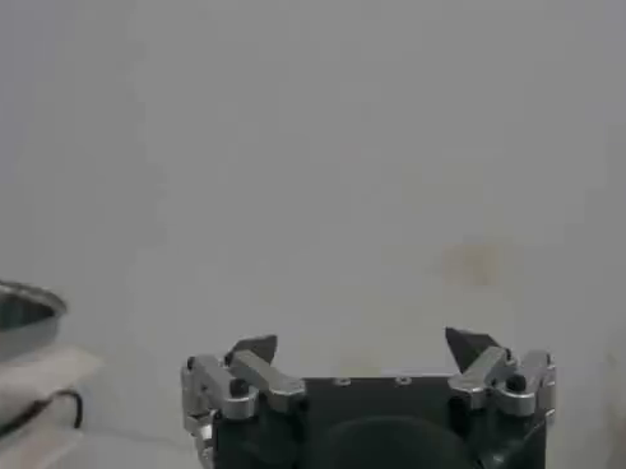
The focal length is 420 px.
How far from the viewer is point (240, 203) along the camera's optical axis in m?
0.59

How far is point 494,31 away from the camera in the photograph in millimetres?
552

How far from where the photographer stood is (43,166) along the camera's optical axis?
2.022 feet

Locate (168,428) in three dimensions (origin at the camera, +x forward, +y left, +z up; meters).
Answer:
(0.589, 0.200, -0.271)

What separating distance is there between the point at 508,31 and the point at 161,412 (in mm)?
712

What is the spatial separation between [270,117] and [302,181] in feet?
0.33

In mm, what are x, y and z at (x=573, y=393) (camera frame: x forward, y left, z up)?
(530, -352, -215)

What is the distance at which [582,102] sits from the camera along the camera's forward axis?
0.54 meters

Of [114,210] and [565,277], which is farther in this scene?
[114,210]

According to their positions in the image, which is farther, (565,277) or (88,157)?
(88,157)

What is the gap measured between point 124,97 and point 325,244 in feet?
1.15

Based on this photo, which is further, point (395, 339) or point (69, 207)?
point (69, 207)

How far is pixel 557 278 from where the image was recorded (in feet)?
1.76

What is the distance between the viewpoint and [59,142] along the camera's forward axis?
61.5 centimetres

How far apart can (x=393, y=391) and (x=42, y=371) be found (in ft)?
0.87

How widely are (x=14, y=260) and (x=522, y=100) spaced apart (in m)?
0.75

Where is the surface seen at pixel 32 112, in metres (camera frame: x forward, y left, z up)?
(0.619, 0.398, 0.173)

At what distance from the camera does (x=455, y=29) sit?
55.8cm

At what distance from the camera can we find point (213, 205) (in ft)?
1.94

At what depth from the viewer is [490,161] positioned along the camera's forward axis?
55.1 centimetres

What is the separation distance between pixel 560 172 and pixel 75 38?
27.68 inches
